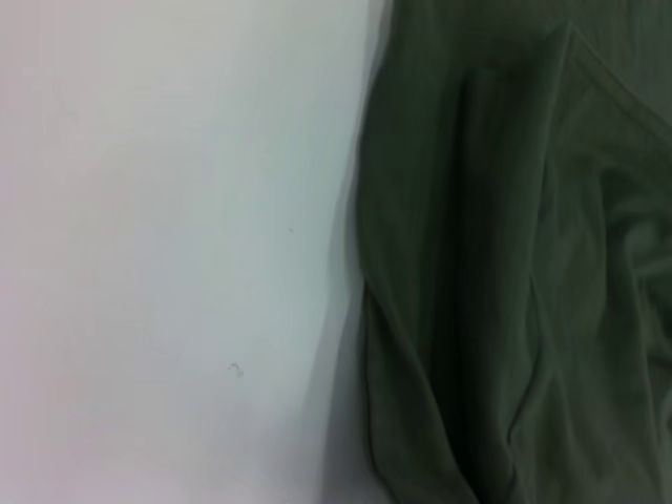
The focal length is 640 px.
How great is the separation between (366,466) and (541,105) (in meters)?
0.142

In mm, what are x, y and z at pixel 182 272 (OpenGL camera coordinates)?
(-40, -4, -175)

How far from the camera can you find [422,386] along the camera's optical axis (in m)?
0.203

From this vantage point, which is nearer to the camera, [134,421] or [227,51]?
[134,421]

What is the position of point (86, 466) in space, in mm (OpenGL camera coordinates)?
(-57, -50, -153)

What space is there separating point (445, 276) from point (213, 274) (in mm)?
86

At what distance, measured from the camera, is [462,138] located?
0.771 ft

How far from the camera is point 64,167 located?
0.524 ft

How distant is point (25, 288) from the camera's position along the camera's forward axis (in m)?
0.150

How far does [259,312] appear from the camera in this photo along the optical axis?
189 mm

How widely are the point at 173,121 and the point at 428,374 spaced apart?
0.113m

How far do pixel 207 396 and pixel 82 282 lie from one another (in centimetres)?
4.5

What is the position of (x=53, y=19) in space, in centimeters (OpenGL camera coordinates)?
(-7.0, 6.0, -16.3)

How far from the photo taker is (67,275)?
157 millimetres

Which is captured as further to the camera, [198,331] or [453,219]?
[453,219]

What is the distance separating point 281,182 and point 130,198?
0.163 ft

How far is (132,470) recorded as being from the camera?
160 mm

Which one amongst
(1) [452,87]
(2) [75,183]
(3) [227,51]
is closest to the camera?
(2) [75,183]

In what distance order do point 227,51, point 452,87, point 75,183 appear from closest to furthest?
point 75,183, point 227,51, point 452,87

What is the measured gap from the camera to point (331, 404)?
0.201 meters

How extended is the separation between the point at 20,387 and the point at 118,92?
0.079 meters

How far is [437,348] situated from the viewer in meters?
0.221

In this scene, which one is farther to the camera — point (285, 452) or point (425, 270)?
point (425, 270)
